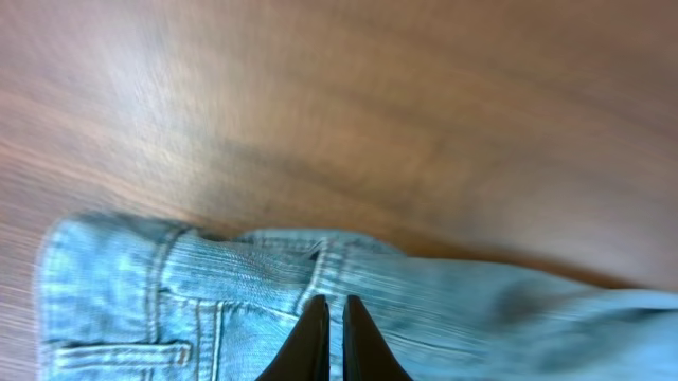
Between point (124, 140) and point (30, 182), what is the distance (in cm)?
5.4

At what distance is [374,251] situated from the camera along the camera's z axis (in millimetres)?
205

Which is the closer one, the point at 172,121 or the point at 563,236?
the point at 172,121

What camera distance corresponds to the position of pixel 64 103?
18.8 cm

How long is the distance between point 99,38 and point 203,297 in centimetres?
15.7

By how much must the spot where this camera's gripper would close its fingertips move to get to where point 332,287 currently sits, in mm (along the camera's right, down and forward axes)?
(-4, 22, 104)

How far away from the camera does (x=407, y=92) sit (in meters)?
0.210

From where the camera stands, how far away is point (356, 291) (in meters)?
0.201

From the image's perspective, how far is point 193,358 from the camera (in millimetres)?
193

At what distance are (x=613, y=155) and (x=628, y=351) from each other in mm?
130

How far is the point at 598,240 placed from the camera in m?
0.222

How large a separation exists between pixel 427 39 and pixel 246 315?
19.7 centimetres

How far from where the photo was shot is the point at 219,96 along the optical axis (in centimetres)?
19.8

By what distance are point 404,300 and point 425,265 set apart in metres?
0.024

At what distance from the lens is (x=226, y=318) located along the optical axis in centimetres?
19.3

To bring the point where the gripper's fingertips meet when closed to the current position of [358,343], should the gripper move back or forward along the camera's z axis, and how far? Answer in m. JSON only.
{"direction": "back", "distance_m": 0.029}

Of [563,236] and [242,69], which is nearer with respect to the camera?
[242,69]

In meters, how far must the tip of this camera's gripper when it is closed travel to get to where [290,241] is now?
0.109

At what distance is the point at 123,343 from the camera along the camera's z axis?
189mm

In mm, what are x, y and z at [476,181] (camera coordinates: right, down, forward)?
(85, -6, 214)

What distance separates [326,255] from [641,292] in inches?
8.30

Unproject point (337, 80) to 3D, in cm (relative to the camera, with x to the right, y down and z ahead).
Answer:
(-0.2, -6.6, 20.5)

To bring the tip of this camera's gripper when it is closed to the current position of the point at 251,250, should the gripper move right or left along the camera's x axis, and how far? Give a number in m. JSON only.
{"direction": "left", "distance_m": 0.049}

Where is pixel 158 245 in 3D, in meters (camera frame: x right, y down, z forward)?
(-0.101, 0.030, 0.189)
